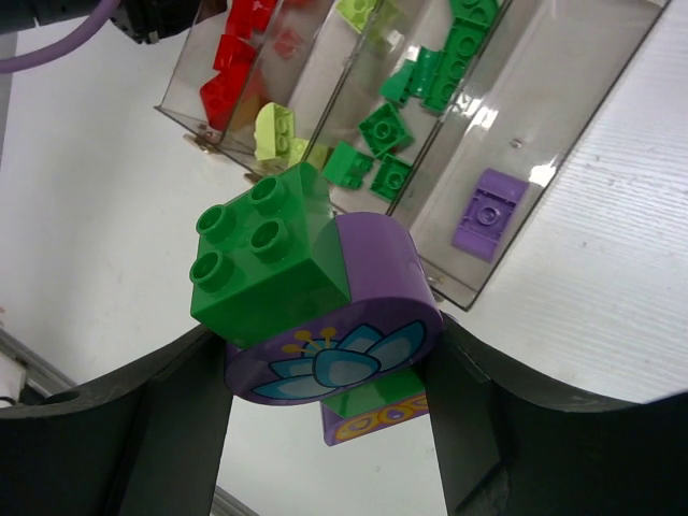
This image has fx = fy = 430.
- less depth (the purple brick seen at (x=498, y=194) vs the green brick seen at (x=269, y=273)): green brick
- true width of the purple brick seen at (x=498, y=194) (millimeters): 30
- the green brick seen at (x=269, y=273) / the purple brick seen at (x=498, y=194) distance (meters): 0.236
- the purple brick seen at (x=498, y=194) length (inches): 2.3
